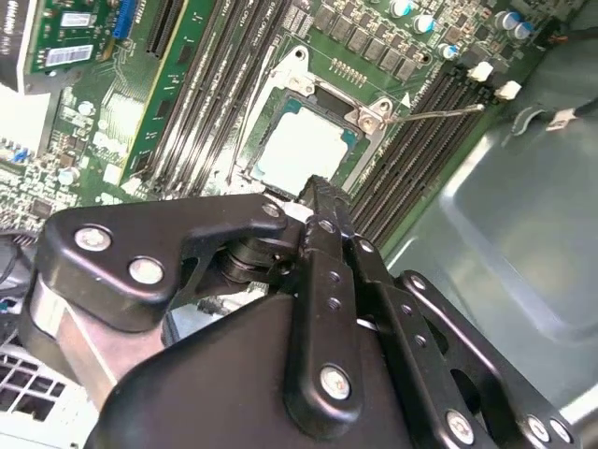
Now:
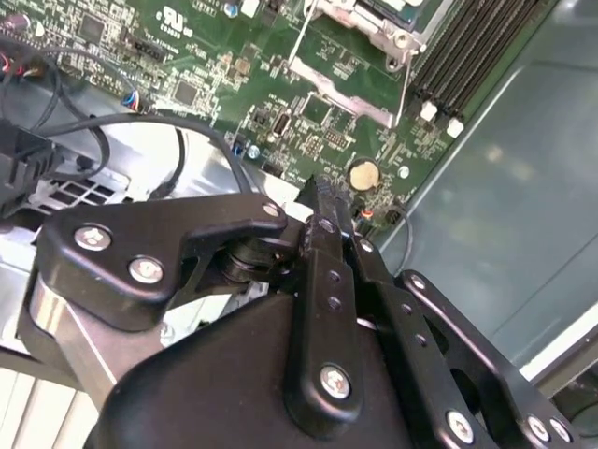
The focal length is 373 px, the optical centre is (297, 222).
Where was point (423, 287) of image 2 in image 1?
on the gripper
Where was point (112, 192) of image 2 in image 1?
hidden
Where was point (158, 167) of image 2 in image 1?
hidden
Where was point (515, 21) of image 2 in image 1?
[409, 198]
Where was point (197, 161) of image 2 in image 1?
hidden
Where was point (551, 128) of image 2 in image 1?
hidden
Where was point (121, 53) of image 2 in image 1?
hidden
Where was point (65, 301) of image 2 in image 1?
on the gripper
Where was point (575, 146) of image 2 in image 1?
hidden
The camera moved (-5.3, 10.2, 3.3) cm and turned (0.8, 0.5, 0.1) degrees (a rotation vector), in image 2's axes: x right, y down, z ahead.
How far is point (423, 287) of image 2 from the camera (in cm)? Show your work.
Match in image 1: it moves with the camera, so can't triangulate
Depth by eye ≈ 11.9 cm
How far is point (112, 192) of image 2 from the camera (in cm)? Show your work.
Match in image 1: hidden, so can't triangulate
Depth by eye ≈ 25.1 cm
